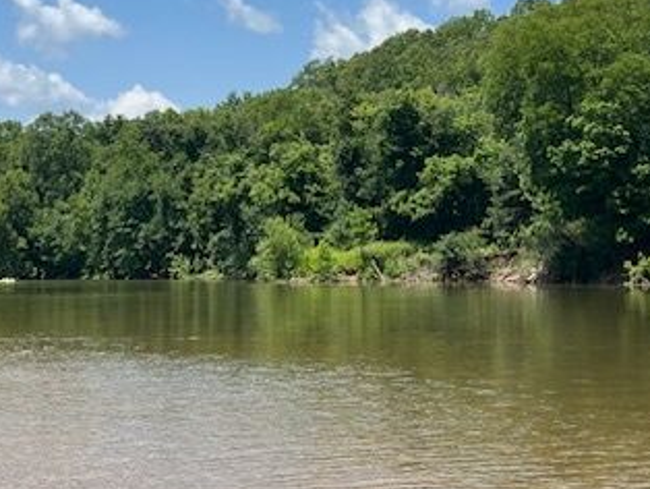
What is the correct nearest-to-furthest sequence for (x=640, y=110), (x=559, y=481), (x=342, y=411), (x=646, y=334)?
1. (x=559, y=481)
2. (x=342, y=411)
3. (x=646, y=334)
4. (x=640, y=110)

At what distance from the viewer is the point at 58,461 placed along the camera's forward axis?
15374 mm

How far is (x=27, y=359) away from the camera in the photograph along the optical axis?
29.1 meters

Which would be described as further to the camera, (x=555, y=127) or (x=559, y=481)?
(x=555, y=127)

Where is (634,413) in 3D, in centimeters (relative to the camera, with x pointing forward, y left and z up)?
(1854, -497, -270)

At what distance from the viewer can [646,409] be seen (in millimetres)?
18922

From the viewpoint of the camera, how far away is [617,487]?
13.3m

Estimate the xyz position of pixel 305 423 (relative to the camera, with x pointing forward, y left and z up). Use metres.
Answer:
(18.13, 0.32, -2.84)

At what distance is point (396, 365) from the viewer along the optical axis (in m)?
26.2

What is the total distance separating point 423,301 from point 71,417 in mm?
38134

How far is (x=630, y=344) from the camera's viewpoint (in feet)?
98.2

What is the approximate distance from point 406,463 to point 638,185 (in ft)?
197

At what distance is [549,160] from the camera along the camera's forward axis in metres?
76.8

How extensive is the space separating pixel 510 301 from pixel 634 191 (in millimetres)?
20638

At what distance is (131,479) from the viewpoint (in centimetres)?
1410

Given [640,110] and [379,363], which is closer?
[379,363]

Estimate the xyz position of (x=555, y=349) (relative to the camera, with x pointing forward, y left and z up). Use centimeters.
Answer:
(2918, -587, -265)

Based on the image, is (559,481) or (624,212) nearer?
(559,481)

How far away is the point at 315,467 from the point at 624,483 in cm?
383

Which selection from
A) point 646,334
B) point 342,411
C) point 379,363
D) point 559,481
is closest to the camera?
point 559,481

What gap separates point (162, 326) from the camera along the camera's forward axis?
4189 cm

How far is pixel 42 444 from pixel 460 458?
20.1ft

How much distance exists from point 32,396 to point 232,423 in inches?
212
